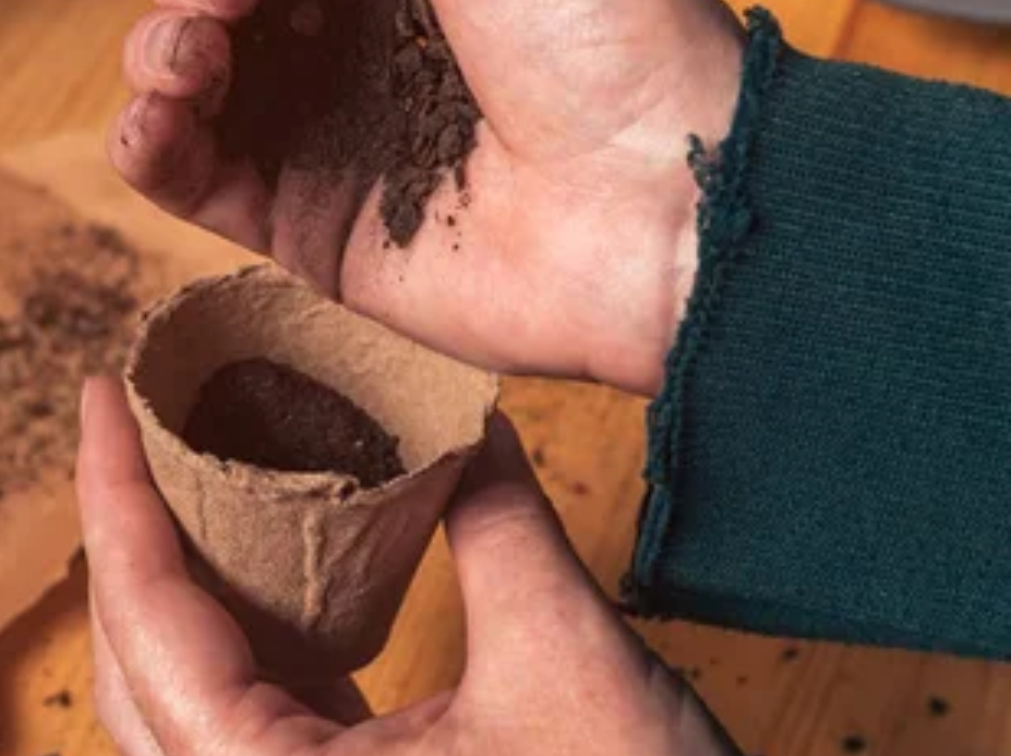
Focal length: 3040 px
> Work out how far the spot at (993,486) is from the camera's viewpoint. Report lengths in cm. Reply in plain English.
It's 56.3 cm away.
> Does the gap between the lens and the biodegradable peat pot @ (305,518) exceed 100 cm?
no
> The biodegradable peat pot @ (305,518) from the spot at (993,486), distance, in cm? Reply in plain English.
Just about 12.7 cm.
> Give the 3D distance separating the spot at (495,656) and the spot at (904,106). Report lengths in cm. Reply in plain English.
12.9 cm or so.
> camera to the spot at (904,106) distance pls
Report lengths in cm. Reply in plain English.
56.6 cm or so.
> Say the depth of the spot at (214,109). Report lengths in cm. Reply in plain English.
Close to 59.0 cm.
